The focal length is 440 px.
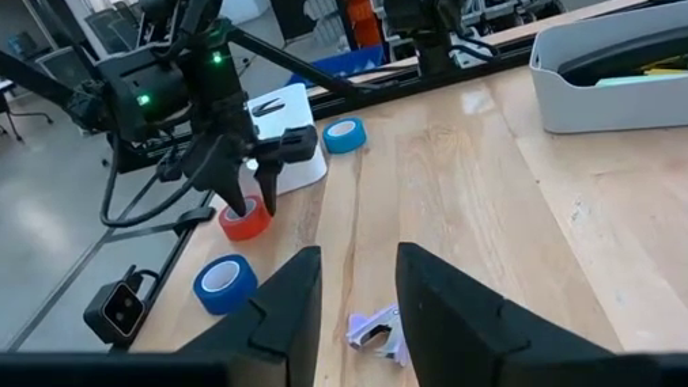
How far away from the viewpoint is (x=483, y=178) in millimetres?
487

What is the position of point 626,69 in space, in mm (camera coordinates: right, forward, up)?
(315, 509, 139)

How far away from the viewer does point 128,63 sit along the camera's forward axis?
1.261 feet

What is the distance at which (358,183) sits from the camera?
1.816 feet

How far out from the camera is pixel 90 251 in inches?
96.43

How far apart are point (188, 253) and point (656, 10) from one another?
611 mm

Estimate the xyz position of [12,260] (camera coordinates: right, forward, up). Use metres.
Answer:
(-2.138, 2.678, -0.430)

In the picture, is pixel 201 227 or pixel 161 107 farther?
pixel 201 227

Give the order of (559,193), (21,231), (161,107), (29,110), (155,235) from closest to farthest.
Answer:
(161,107) → (559,193) → (155,235) → (21,231) → (29,110)

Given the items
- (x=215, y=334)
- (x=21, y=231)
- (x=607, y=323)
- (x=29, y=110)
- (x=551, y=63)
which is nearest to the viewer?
(x=215, y=334)

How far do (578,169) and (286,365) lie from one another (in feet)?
1.52

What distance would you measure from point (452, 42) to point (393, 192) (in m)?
0.35

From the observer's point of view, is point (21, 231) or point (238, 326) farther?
point (21, 231)

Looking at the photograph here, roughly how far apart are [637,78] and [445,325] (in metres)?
0.54

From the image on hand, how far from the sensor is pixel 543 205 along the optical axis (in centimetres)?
42.3

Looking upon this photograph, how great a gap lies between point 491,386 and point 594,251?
1.149 feet

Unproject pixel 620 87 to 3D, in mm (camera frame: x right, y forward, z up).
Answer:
(271, 445, 105)

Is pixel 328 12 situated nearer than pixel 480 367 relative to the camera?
No

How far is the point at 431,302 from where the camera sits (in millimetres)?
81

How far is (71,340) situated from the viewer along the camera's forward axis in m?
1.82

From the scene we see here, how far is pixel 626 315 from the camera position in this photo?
311 mm

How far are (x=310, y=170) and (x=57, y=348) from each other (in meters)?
1.84

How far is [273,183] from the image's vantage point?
0.49m
